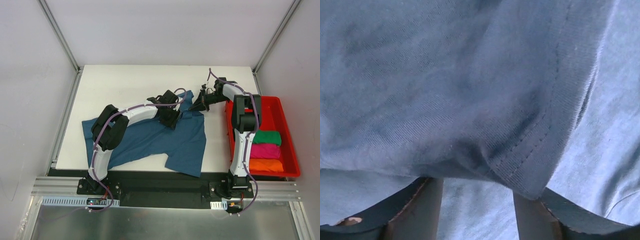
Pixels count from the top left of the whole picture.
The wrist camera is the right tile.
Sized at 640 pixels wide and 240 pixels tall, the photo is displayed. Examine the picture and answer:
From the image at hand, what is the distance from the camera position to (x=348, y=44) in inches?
4.38

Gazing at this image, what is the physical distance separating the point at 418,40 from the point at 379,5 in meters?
0.020

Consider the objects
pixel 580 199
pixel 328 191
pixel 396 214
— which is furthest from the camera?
pixel 580 199

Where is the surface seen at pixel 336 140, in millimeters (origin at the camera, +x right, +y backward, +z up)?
(-65, -118, -9)

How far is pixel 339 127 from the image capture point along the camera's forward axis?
118mm

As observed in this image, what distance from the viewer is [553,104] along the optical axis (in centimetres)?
10.7

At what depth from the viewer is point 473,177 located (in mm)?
129

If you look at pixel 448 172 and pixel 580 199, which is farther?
pixel 580 199

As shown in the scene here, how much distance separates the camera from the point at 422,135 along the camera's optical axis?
116 millimetres

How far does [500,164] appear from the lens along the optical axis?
11.4 centimetres

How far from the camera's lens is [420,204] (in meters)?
0.094

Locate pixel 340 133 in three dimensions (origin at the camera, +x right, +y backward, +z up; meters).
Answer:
(-0.063, -0.118, -0.006)

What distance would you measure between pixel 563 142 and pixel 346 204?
11.6 cm

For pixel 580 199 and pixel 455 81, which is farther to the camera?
pixel 580 199

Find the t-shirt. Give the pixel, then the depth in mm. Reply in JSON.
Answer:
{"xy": [431, 73], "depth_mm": 123}

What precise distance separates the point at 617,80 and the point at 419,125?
11.2 cm

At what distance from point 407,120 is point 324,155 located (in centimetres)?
4.1

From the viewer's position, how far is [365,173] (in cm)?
13.5
